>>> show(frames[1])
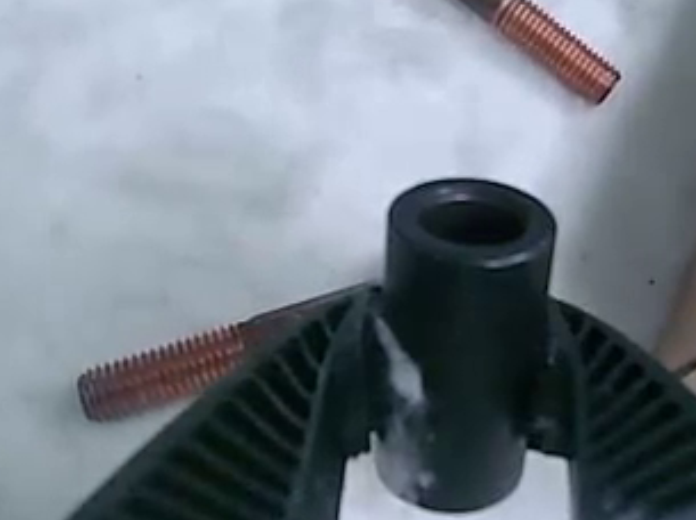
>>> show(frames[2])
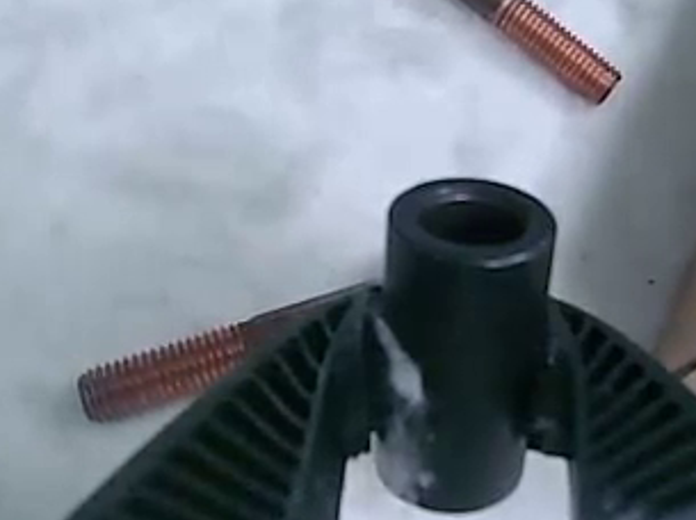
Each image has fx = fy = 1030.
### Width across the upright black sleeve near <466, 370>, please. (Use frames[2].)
0.021 m.

